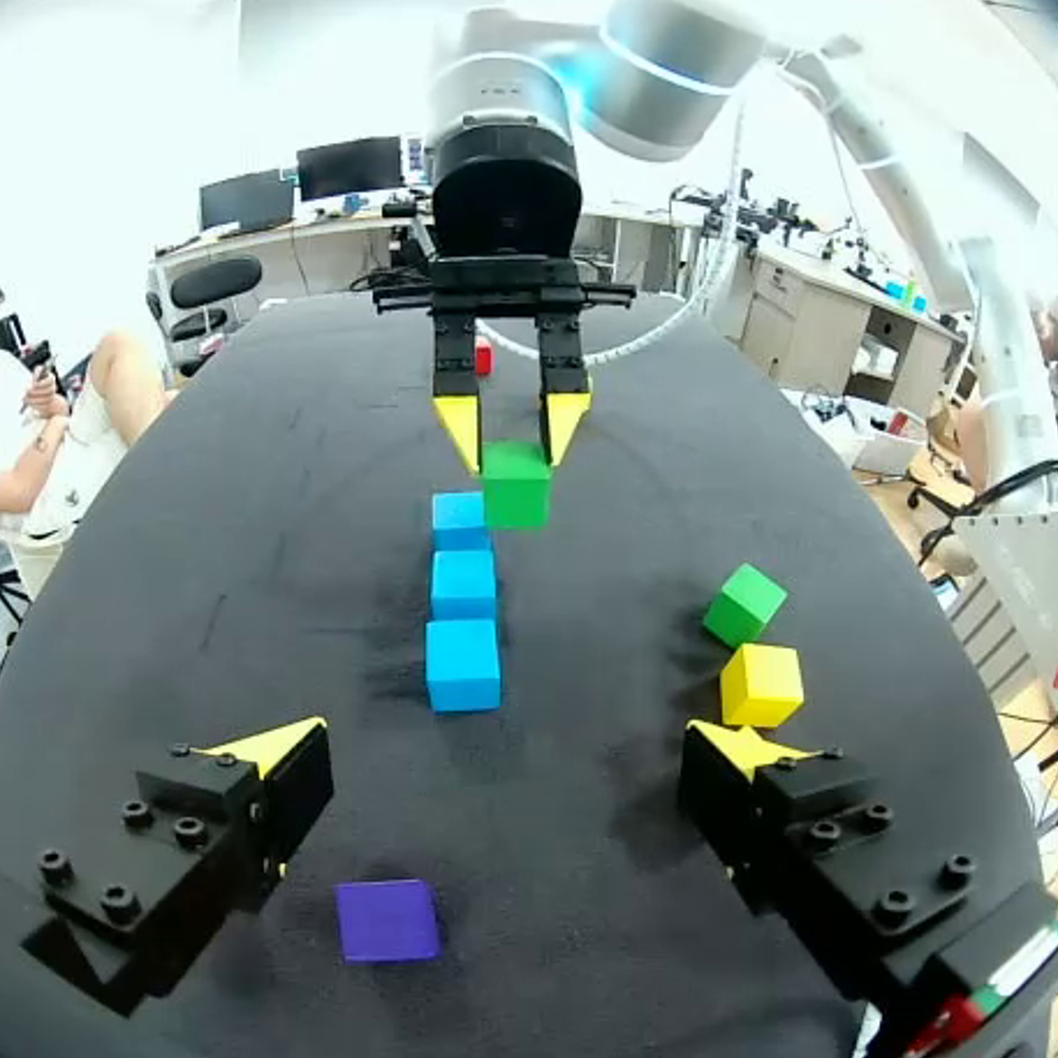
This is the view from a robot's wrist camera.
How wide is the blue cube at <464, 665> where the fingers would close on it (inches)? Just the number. 1.2
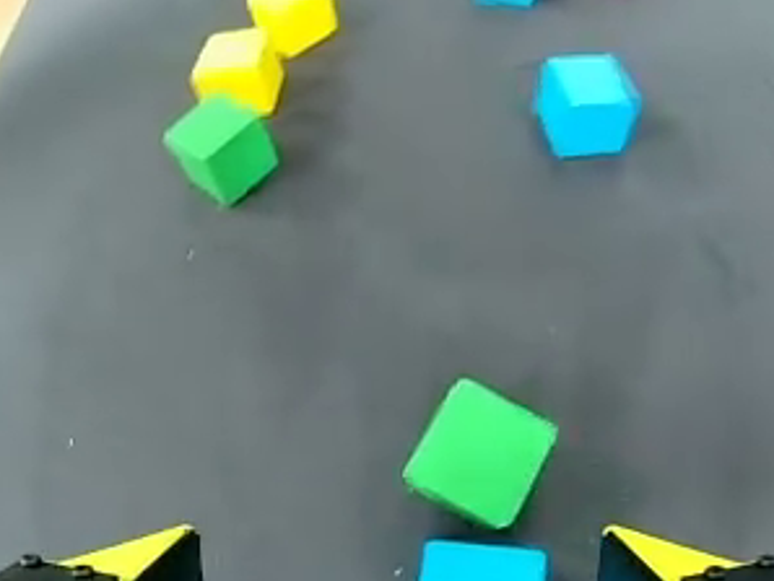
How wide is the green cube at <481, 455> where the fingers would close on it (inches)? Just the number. 1.2
